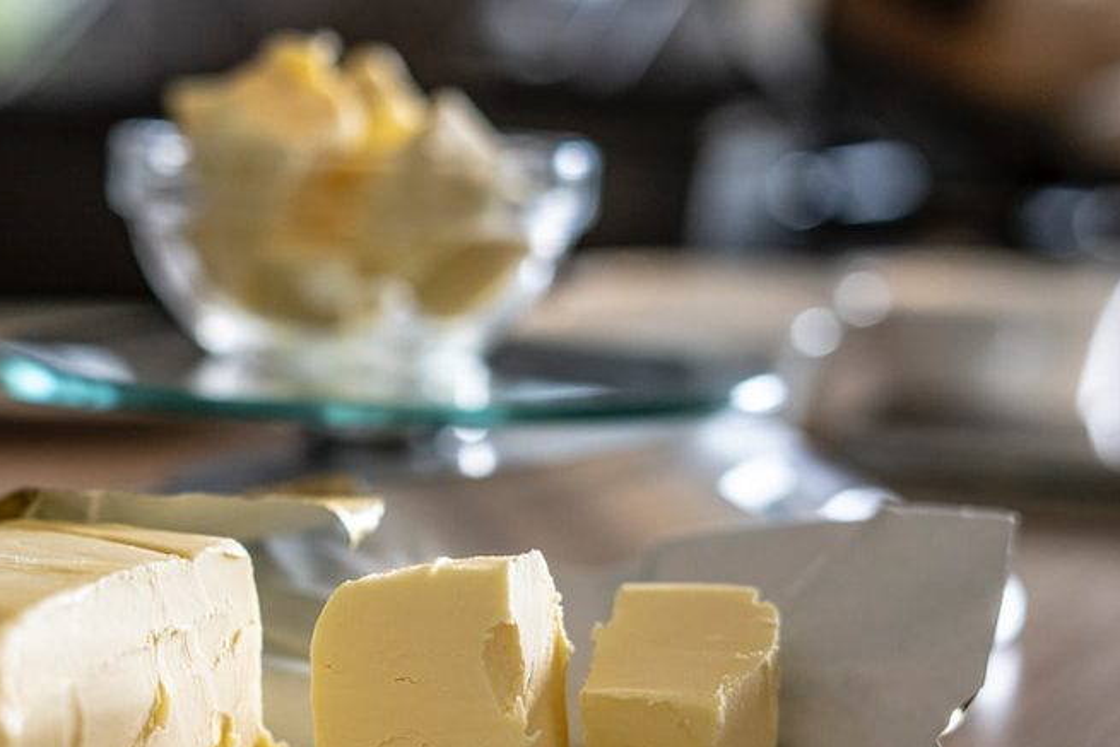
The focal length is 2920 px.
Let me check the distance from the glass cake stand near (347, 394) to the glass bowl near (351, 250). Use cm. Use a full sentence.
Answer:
From the glass cake stand near (347, 394) to the glass bowl near (351, 250) it is 5.0 cm.
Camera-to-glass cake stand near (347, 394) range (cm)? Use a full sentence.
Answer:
The camera is separated from the glass cake stand near (347, 394) by 86.2 cm.
